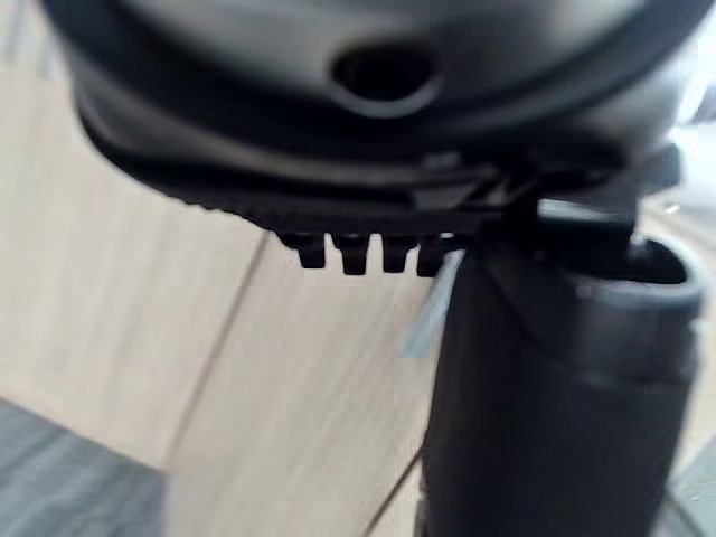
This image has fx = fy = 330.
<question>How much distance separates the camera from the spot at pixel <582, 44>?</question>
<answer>38 mm</answer>
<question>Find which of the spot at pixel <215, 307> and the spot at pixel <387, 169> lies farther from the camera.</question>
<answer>the spot at pixel <215, 307></answer>
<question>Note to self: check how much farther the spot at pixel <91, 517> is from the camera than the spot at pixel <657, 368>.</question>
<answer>537 mm</answer>
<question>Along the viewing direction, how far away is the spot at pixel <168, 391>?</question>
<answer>657 mm</answer>
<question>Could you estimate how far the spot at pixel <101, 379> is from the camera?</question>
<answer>662 mm</answer>
